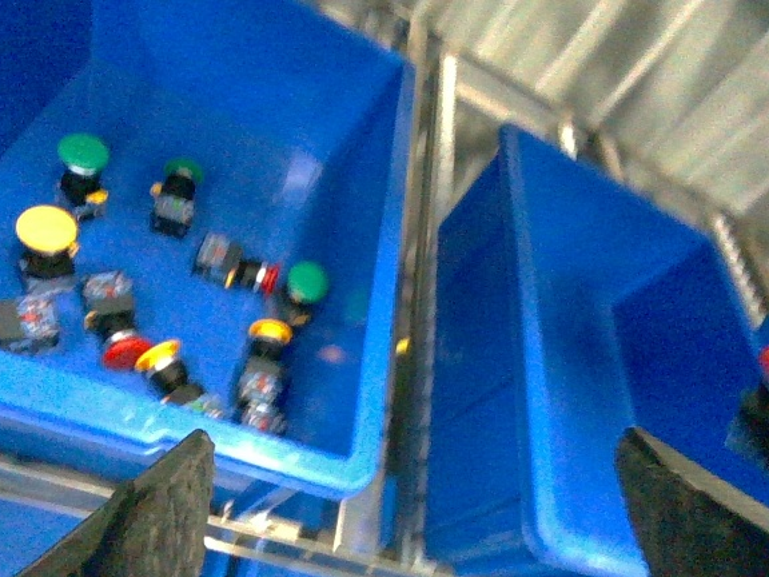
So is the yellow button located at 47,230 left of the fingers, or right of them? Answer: left
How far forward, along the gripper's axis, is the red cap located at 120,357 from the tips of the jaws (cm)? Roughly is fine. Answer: 25 cm
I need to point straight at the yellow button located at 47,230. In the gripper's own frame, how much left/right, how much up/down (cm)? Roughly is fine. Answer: 24 cm left and 6 cm down
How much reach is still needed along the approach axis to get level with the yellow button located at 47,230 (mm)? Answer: 289 mm
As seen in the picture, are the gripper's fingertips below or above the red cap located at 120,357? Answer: below
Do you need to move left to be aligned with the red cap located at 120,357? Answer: yes
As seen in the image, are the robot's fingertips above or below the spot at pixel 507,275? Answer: below
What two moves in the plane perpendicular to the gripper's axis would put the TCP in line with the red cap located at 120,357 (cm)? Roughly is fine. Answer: 18 cm left and 14 cm down
